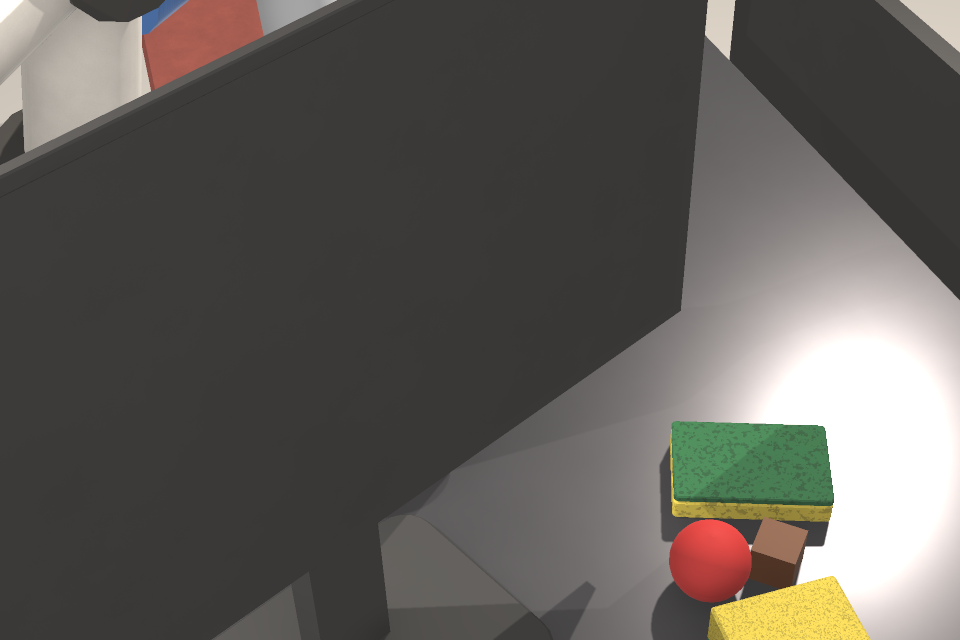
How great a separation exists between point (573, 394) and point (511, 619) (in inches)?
8.90

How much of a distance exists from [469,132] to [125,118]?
220 mm

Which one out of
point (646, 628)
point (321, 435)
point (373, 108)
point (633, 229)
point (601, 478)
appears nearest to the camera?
point (373, 108)

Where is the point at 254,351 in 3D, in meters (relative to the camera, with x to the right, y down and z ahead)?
(-0.116, 0.016, 0.799)

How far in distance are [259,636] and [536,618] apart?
0.623 feet

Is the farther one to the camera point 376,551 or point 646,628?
point 646,628

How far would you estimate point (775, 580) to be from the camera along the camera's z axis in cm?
109.1

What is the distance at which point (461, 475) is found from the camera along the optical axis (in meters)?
1.178

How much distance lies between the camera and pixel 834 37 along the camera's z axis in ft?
4.993

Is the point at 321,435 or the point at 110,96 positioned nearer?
the point at 321,435

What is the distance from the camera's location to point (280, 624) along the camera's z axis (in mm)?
1073

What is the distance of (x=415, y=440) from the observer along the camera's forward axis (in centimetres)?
94.6

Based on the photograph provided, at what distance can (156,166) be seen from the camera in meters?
0.688

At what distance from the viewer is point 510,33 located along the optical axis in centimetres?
80.8

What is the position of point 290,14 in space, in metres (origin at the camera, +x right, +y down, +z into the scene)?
(-0.148, -0.238, 1.214)

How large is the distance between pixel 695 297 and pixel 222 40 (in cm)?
124.0

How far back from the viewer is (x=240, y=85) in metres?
0.698

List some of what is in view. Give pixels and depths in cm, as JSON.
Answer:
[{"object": "ball", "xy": [710, 560], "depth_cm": 105.2}]
